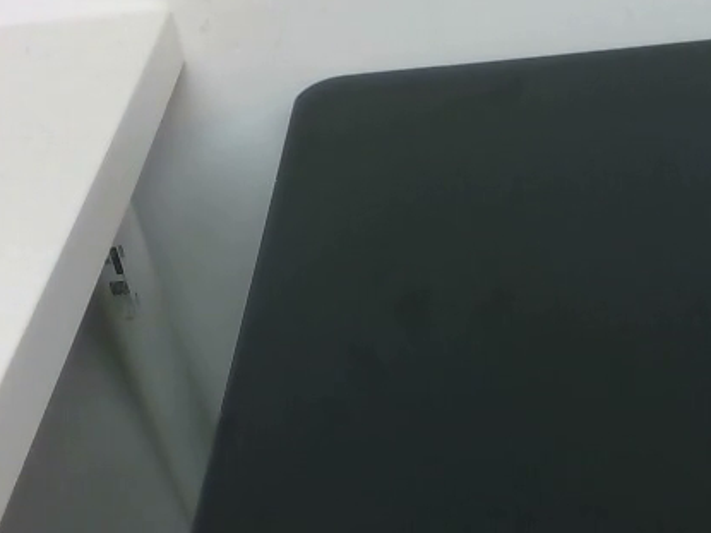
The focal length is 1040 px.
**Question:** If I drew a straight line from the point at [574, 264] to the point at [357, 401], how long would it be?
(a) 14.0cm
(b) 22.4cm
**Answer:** a

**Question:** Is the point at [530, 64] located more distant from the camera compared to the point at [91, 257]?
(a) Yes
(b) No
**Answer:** a

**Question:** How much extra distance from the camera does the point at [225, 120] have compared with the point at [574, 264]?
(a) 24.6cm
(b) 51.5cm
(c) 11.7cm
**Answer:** a

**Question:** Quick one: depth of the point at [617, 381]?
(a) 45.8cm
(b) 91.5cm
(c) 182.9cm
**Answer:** a

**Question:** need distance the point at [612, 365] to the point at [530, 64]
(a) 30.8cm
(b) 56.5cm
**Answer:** a

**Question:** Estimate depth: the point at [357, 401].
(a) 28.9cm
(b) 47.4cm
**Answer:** b

